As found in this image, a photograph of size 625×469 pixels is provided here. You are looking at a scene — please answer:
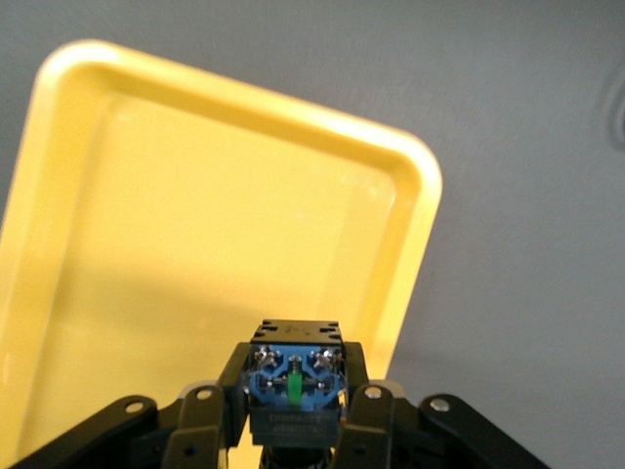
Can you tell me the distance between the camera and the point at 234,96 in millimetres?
238

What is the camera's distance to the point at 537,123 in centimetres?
27.4

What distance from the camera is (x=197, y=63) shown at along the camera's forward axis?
0.263 m

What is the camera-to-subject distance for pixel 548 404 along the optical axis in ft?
0.951

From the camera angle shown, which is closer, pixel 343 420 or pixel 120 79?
pixel 343 420

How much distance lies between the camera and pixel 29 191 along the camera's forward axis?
237 mm

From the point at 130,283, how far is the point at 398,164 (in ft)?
0.680

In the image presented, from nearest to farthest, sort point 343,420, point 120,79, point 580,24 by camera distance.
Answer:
1. point 343,420
2. point 120,79
3. point 580,24

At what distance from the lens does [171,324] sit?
0.273m

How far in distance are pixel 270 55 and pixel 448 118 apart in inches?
5.29

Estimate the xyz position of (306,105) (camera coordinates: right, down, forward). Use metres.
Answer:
(-0.006, -0.083, 0.240)

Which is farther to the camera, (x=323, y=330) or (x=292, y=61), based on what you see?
(x=292, y=61)

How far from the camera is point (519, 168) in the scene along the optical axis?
0.904 ft

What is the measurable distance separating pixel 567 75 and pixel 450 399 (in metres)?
0.271

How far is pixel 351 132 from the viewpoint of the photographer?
0.244 metres

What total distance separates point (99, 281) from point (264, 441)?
199mm

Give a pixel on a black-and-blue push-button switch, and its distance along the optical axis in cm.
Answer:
[297, 382], 12.9 cm

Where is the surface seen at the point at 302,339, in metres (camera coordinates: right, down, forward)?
(-0.005, 0.037, 0.137)
